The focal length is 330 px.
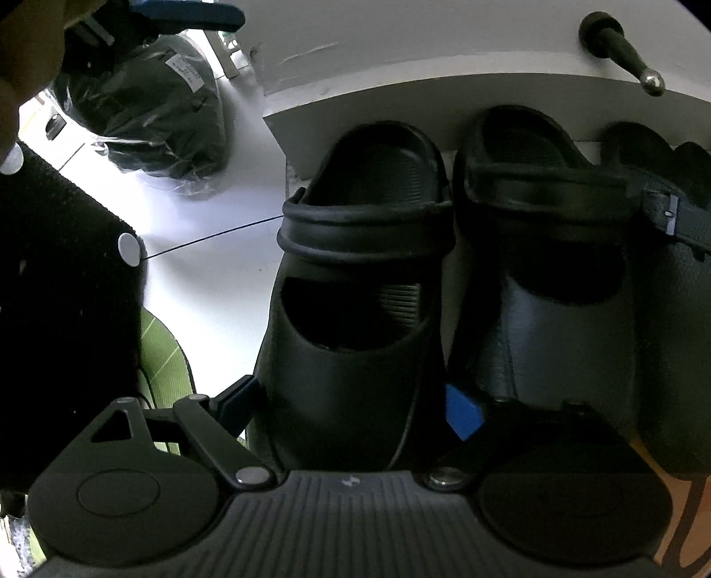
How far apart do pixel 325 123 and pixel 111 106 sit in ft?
0.601

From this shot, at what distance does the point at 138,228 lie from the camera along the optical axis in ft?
0.988

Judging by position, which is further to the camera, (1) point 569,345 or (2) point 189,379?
(2) point 189,379

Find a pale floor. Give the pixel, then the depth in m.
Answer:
[213,284], 0.255 m

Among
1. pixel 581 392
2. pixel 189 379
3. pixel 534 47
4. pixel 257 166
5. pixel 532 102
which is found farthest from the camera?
pixel 257 166

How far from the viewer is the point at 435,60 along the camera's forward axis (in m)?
0.167

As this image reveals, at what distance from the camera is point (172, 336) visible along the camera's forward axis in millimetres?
246

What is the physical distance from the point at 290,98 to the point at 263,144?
120 millimetres

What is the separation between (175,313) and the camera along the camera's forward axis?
0.837 ft

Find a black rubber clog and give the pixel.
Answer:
(355,284)

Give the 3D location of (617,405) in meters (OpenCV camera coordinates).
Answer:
(0.115, 0.046, 0.105)

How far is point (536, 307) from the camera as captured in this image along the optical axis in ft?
0.415

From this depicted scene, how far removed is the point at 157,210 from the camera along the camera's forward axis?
0.301 meters

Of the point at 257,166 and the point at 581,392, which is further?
the point at 257,166

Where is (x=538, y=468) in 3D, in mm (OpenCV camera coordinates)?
(38, 35, 54)

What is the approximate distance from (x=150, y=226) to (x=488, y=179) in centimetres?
32.6

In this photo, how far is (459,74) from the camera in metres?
0.165

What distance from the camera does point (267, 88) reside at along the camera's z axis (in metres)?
0.179

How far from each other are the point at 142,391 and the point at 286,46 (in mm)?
284
